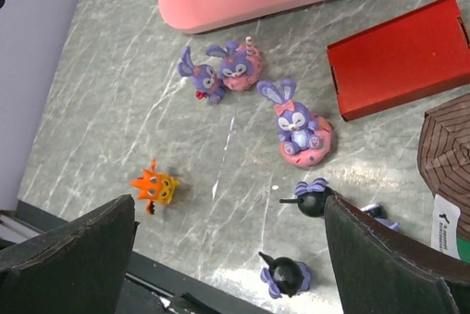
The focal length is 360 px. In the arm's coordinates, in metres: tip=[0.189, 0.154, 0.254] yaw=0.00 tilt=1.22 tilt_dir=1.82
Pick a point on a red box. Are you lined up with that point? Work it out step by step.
Red box: pixel (416, 56)
Going straight down, the gripper lands at: (381, 237)
Gap right in the picture: about 0.054 m
Gap up in the picture: about 0.167 m
Picture right, in the arm's axes = (cos(yaw), sin(yaw)) = (cos(0.00), sin(0.00)) = (1.000, 0.000)
Picture up, in the arm's axes = (-sin(yaw), cos(yaw)) = (0.000, 1.000)
Move = gap right * picture right + gap up * picture up = 0.054 * (1.000, 0.000) + 0.167 * (0.000, 1.000) = (0.054, 0.167) m
Goal = tip + move = (0.189, 0.154) + (0.054, 0.167) = (0.243, 0.321) m
Length of the move = sqrt(0.054^2 + 0.167^2) = 0.176 m
Lined up (within 0.02 m)? 0.176 >= 0.02, so no
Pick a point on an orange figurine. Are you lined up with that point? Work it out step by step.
Orange figurine: pixel (155, 185)
Going straight down, the gripper lands at: (381, 237)
Gap right in the picture: about -0.254 m
Gap up in the picture: about 0.068 m
Picture right, in the arm's axes = (cos(yaw), sin(yaw)) = (cos(0.00), sin(0.00)) = (1.000, 0.000)
Picture up, in the arm's axes = (-sin(yaw), cos(yaw)) = (0.000, 1.000)
Move = gap right * picture right + gap up * picture up = -0.254 * (1.000, 0.000) + 0.068 * (0.000, 1.000) = (-0.254, 0.068) m
Goal = tip + move = (0.189, 0.154) + (-0.254, 0.068) = (-0.065, 0.222) m
Length of the move = sqrt((-0.254)^2 + 0.068^2) = 0.263 m
Lined up (within 0.02 m)? 0.263 >= 0.02, so no
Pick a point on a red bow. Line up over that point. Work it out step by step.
Red bow: pixel (281, 106)
Going straight down, the gripper lands at: (381, 237)
Gap right in the picture: about -0.075 m
Gap up in the picture: about 0.133 m
Picture right, in the arm's axes = (cos(yaw), sin(yaw)) = (cos(0.00), sin(0.00)) = (1.000, 0.000)
Picture up, in the arm's axes = (-sin(yaw), cos(yaw)) = (0.000, 1.000)
Move = gap right * picture right + gap up * picture up = -0.075 * (1.000, 0.000) + 0.133 * (0.000, 1.000) = (-0.075, 0.133) m
Goal = tip + move = (0.189, 0.154) + (-0.075, 0.133) = (0.114, 0.287) m
Length of the move = sqrt((-0.075)^2 + 0.133^2) = 0.153 m
Lined up before the move (within 0.02 m)? 0.153 >= 0.02, so no
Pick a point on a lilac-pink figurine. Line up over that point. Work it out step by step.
Lilac-pink figurine: pixel (209, 85)
Going straight down, the gripper lands at: (381, 237)
Gap right in the picture: about -0.188 m
Gap up in the picture: about 0.196 m
Picture right, in the arm's axes = (cos(yaw), sin(yaw)) = (cos(0.00), sin(0.00)) = (1.000, 0.000)
Picture up, in the arm's axes = (-sin(yaw), cos(yaw)) = (0.000, 1.000)
Move = gap right * picture right + gap up * picture up = -0.188 * (1.000, 0.000) + 0.196 * (0.000, 1.000) = (-0.188, 0.196) m
Goal = tip + move = (0.189, 0.154) + (-0.188, 0.196) = (0.001, 0.350) m
Length of the move = sqrt((-0.188)^2 + 0.196^2) = 0.272 m
Lined up before the move (within 0.02 m)? 0.272 >= 0.02, so no
